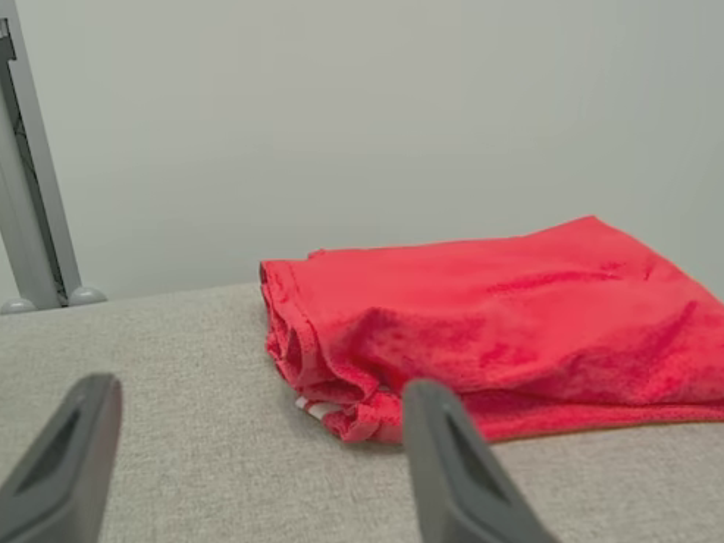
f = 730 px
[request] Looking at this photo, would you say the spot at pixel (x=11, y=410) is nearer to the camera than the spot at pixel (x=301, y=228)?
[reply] Yes
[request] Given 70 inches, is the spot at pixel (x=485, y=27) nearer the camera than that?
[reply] Yes
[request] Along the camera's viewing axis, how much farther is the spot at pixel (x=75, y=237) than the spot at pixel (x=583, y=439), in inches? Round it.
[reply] 16
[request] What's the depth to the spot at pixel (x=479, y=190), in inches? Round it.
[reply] 30
